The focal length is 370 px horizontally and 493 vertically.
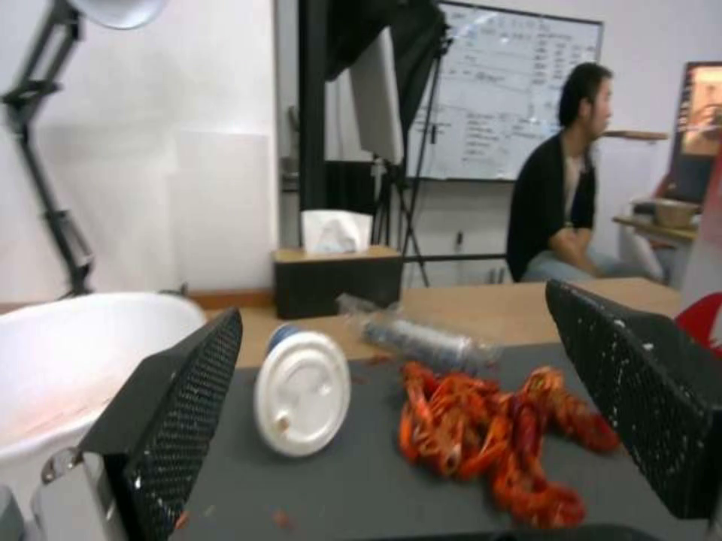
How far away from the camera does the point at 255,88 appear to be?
64.6cm

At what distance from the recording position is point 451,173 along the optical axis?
2.616 metres

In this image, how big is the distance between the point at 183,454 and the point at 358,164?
2594mm

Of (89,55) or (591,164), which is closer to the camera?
(89,55)

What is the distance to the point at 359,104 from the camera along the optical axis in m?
1.467

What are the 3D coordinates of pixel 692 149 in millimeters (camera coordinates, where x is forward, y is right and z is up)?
(1315, 1210, 345)

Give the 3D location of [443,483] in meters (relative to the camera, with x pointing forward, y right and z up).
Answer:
(0.333, 0.076, -0.143)

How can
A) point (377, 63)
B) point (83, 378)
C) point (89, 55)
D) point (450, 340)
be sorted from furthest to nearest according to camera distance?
point (377, 63)
point (89, 55)
point (450, 340)
point (83, 378)

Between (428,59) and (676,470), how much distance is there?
1395mm

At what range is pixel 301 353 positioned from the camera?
34.0 centimetres

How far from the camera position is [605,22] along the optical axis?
2750 millimetres

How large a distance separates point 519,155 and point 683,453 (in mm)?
2948

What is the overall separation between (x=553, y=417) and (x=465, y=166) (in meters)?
2.406

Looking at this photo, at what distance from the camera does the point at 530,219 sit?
1.847 metres

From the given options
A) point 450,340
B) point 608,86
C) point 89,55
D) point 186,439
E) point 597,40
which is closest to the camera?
point 186,439

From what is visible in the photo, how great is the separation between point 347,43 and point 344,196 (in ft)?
5.556

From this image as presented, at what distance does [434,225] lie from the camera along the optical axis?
2916mm

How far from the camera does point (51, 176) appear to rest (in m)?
0.605

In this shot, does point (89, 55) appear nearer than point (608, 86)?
Yes

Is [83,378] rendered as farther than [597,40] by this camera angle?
No

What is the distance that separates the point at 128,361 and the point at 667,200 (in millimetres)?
1863

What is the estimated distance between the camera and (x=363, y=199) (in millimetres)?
2597

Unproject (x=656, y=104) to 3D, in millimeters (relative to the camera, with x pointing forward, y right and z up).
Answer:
(2976, 2443, 1064)
